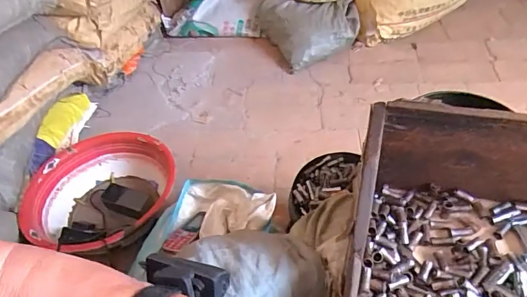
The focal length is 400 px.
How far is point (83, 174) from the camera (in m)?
0.967
